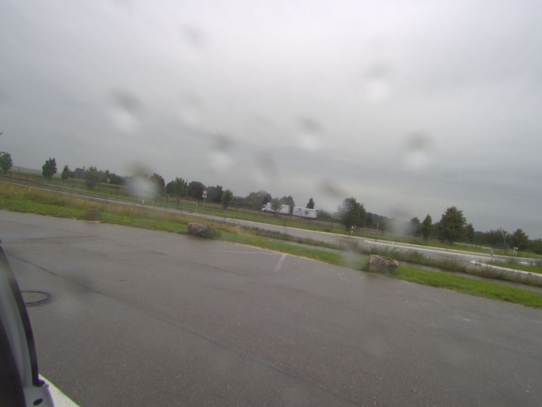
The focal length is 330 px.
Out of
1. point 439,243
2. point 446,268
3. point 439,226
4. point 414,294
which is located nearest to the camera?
point 414,294

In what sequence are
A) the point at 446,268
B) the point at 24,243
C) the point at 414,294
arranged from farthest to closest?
the point at 446,268 > the point at 24,243 > the point at 414,294

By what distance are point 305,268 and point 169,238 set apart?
4931mm

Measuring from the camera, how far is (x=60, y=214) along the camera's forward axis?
13.3m

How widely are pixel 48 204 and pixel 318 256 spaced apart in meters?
12.7

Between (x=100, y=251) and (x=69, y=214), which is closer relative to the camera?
(x=100, y=251)

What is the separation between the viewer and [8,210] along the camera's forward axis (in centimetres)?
1311

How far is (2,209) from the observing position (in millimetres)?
13005

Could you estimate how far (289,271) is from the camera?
8022 millimetres

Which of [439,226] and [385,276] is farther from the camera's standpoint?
[439,226]

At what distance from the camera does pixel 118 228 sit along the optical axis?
40.2 feet

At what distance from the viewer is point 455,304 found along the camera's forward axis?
22.1 feet

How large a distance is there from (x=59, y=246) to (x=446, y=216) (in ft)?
168

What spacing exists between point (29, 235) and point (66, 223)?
9.98ft

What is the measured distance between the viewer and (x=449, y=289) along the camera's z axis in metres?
8.31

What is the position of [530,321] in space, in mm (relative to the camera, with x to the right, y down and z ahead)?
(4837, 2110, 6096)

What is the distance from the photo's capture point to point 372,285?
764 cm

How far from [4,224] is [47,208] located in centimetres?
485

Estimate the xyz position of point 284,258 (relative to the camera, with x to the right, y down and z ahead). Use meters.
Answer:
(0.40, 1.60, 10.07)

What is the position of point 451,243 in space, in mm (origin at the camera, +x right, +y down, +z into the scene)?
(26188, 5518, 48105)

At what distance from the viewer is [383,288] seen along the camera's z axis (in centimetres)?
742

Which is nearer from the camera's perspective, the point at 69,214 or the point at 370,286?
the point at 370,286

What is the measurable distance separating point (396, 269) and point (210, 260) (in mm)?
5331
